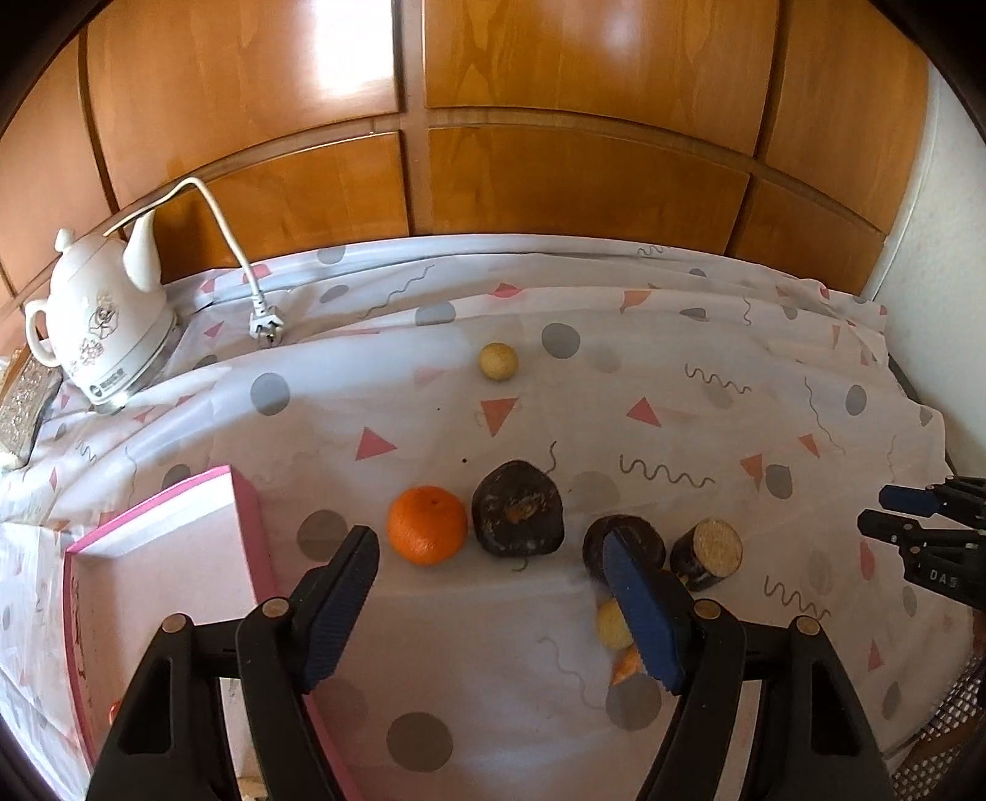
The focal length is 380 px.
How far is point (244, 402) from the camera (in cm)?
23.2
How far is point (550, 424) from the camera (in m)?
0.245
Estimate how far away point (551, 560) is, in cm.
18.8
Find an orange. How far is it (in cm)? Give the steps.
Pixel: (426, 521)
Edges: (387, 525), (467, 525)
Size in pixels = 467 - 387 = 80 px
Physical size ≈ 3.8 cm
Distance = focal length * physical size / size in pixels = 380 * 3.8 / 80 = 18.1 cm
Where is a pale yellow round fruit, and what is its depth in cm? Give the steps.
Pixel: (498, 360)
Edges: (498, 342), (498, 381)
Size in pixels = 381 - 342 = 39 px
Physical size ≈ 2.7 cm
Distance = focal length * physical size / size in pixels = 380 * 2.7 / 39 = 26.3 cm
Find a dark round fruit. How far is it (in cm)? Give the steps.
Pixel: (515, 504)
Edges: (510, 461), (523, 557)
Size in pixels = sqrt((523 - 510)^2 + (557 - 461)^2) = 97 px
Physical size ≈ 4.8 cm
Distance = focal length * physical size / size in pixels = 380 * 4.8 / 97 = 18.8 cm
